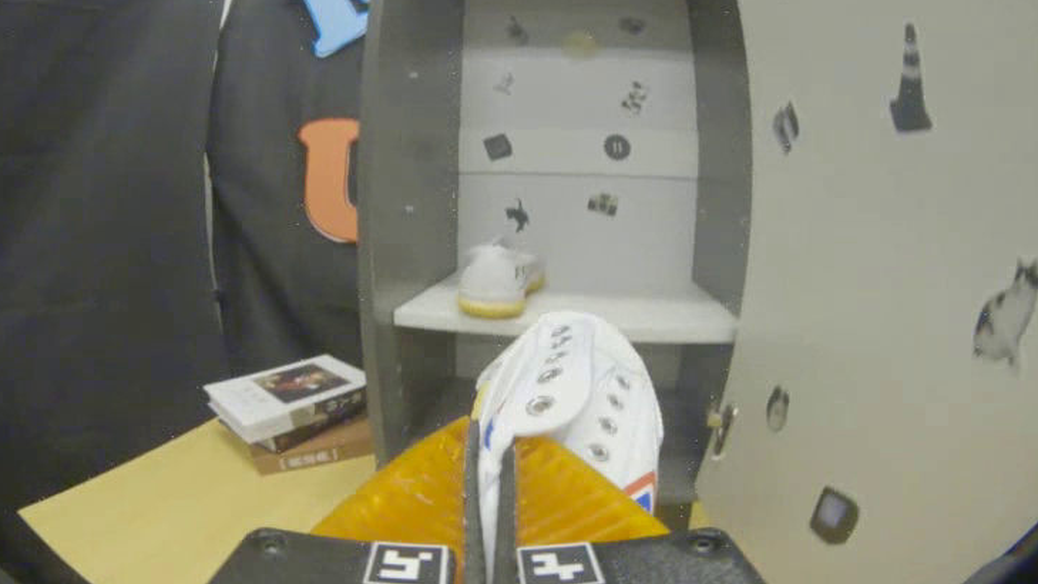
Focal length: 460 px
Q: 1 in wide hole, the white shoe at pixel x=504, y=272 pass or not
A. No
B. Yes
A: A.
